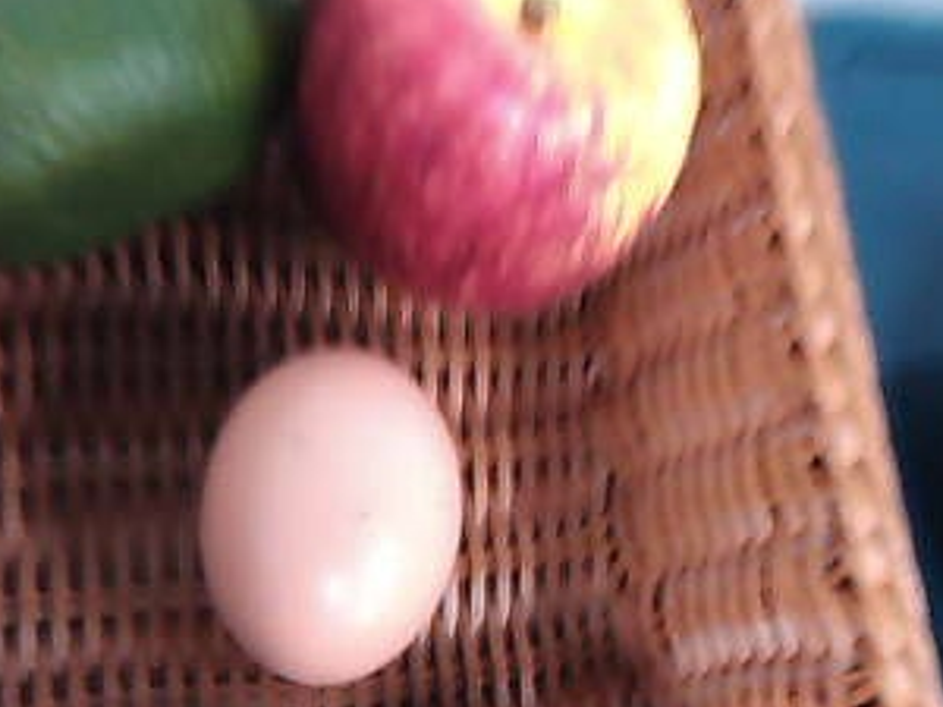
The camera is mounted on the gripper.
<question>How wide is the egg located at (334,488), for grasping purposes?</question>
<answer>Approx. 4.3 cm</answer>
